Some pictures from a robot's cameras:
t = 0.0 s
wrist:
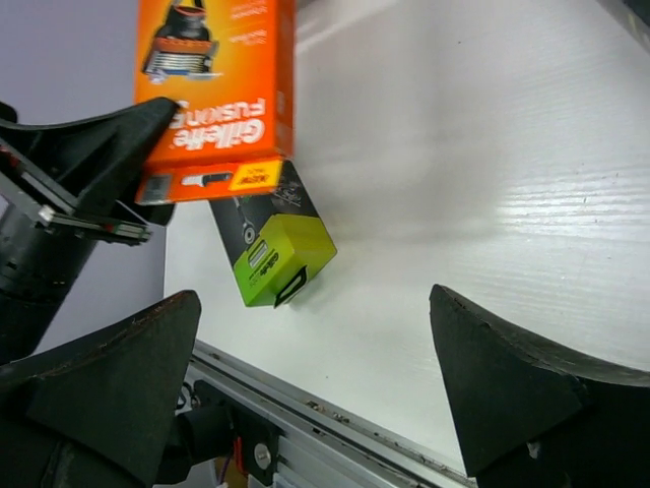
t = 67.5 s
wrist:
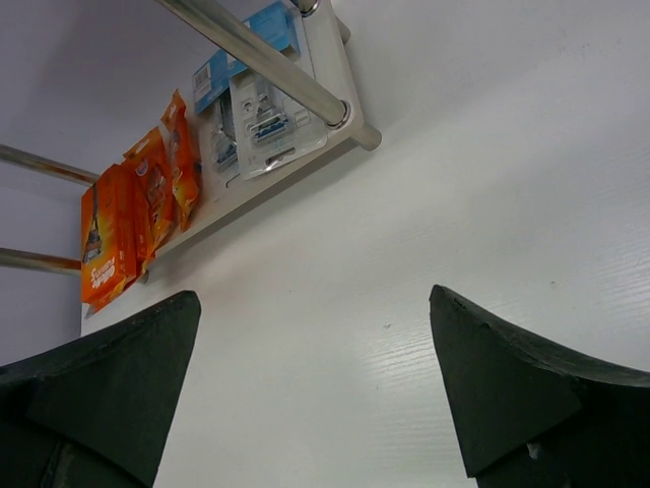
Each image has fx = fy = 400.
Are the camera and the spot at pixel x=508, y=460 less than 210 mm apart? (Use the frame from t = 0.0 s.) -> yes
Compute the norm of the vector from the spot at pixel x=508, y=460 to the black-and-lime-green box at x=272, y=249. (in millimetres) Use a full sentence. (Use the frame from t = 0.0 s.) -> The estimated distance from the black-and-lime-green box at x=272, y=249 to the spot at pixel x=508, y=460 is 305 mm.
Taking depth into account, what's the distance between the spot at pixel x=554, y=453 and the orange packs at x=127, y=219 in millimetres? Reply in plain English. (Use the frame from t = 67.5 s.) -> Straight-line distance, the spot at pixel x=554, y=453 to the orange packs at x=127, y=219: 556 mm.
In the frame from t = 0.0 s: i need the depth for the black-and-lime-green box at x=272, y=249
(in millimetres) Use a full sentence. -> The camera is separated from the black-and-lime-green box at x=272, y=249 by 374 mm.
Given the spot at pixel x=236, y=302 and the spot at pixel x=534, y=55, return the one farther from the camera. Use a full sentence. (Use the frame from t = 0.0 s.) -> Measured from the camera, the farther of the spot at pixel x=236, y=302 and the spot at pixel x=534, y=55 is the spot at pixel x=236, y=302.
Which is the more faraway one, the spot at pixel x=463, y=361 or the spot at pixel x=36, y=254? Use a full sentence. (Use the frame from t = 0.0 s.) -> As for the spot at pixel x=463, y=361 and the spot at pixel x=36, y=254, the farther away is the spot at pixel x=36, y=254.
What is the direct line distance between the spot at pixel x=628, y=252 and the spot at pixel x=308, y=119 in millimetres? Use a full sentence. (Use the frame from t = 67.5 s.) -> The real-world distance between the spot at pixel x=628, y=252 and the spot at pixel x=308, y=119 is approximately 292 mm.
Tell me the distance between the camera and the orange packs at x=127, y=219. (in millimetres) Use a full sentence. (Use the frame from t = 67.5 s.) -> Relative to the camera, the orange packs at x=127, y=219 sit at a depth of 529 mm.
